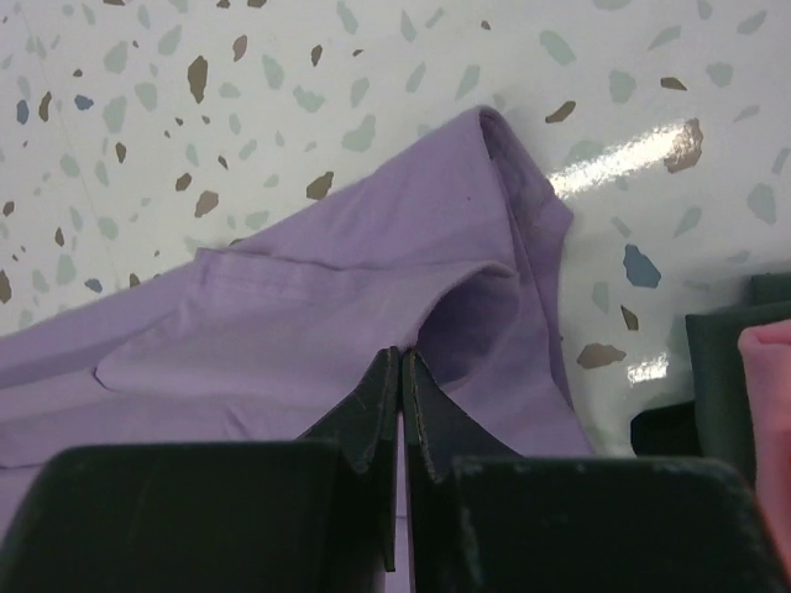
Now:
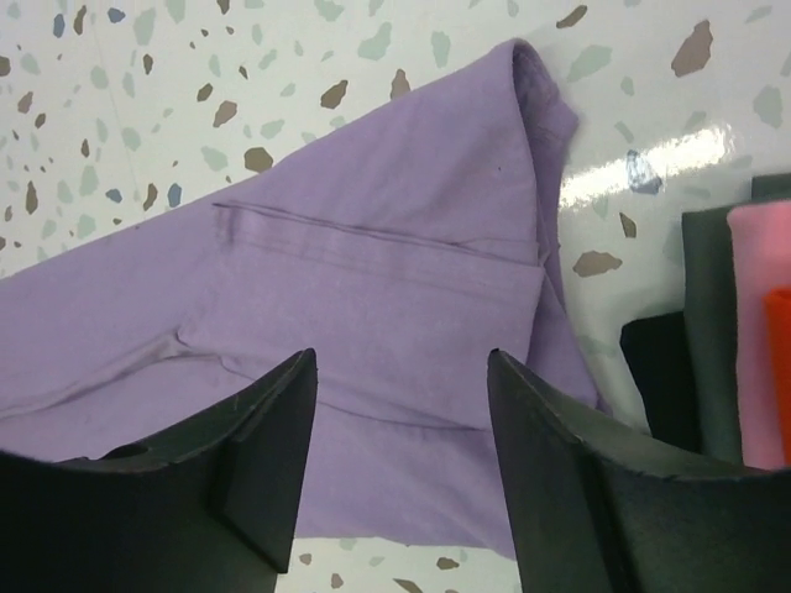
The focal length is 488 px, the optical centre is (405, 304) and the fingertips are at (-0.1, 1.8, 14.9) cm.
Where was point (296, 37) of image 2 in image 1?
[276, 128]
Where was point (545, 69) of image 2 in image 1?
[528, 155]
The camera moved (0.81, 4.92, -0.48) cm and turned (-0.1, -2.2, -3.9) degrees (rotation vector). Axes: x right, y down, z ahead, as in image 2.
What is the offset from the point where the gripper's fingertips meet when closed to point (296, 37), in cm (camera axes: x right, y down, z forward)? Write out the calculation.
In image 1: (276, 128)
Lens distortion: small
Without the rotation = (276, 128) rotated by (0.1, 2.2, 3.9) degrees = (308, 121)
Shift in y = 121 - 37 = 84 px
Pixels from centre = 121 - 304 = -183 px
Depth = (focal length * move down - pixels from centre * move ahead) / shift = (488 * 4.92 - (-183) * (-0.48)) / 84 = (2400.96 - 87.84) / 84 = 2313.12 / 84 = 27.5 cm
Right of the camera: about -6.2 cm
Down from the camera: about -15.2 cm
From the fingertips = (right, down, depth) - fingertips = (-6.2, -15.2, 27.5) - (-0.1, 1.8, 14.9) = (-6.1, -17.0, 12.6) cm
Between the fingers? no
